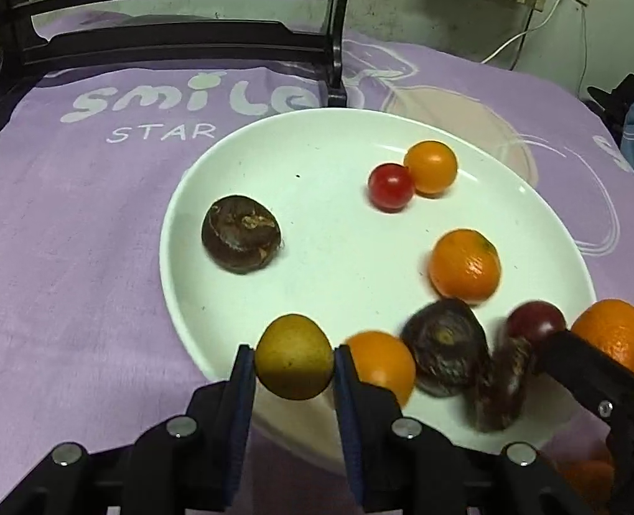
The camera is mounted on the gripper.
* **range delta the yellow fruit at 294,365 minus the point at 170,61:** -23.0 cm
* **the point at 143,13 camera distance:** 74.9 cm
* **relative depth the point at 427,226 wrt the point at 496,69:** -20.8 cm
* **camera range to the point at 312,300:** 19.7 cm
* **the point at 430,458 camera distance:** 6.8 cm
